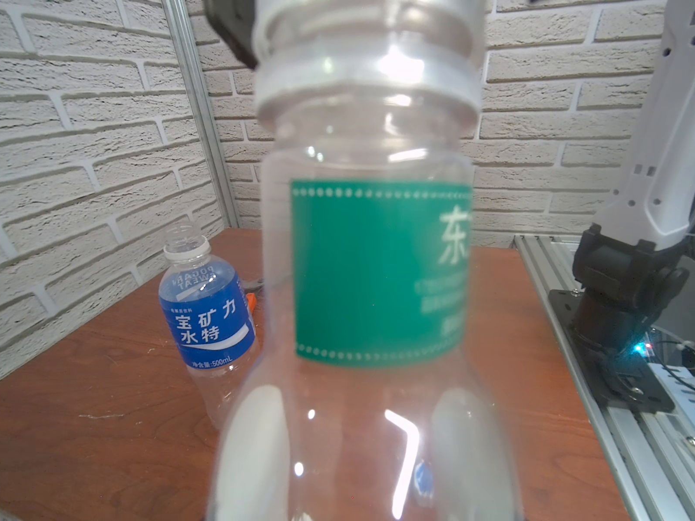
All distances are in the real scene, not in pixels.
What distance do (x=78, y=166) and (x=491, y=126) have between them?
0.722m

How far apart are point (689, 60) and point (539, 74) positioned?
32.1 centimetres

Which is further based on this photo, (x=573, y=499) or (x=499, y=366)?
(x=499, y=366)

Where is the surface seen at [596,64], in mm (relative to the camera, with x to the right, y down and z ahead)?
(413, -303, 470)

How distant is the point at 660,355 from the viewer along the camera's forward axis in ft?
1.112

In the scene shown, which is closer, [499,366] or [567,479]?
[567,479]

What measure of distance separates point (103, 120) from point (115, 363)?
395 millimetres

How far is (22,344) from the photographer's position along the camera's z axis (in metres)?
0.454

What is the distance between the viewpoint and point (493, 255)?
0.573 metres

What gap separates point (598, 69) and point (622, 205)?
33.8 cm

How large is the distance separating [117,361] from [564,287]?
687 mm

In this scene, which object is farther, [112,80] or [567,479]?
[112,80]

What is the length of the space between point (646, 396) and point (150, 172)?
84.7cm

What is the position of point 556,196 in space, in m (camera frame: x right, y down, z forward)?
(0.423, -0.120, 0.570)

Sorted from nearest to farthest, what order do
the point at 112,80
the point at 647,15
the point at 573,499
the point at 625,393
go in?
the point at 573,499
the point at 625,393
the point at 647,15
the point at 112,80

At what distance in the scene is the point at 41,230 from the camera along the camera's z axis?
1.538 feet

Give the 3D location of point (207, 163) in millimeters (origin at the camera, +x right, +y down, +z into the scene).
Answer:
(-346, -226, 757)

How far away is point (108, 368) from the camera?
40.7 centimetres

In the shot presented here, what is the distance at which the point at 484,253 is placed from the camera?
0.580 meters

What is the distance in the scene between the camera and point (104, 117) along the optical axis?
0.538 metres

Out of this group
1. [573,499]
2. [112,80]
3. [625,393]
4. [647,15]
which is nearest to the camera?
[573,499]

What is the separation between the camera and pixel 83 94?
0.507m

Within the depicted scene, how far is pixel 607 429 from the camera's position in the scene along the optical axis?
27.7cm
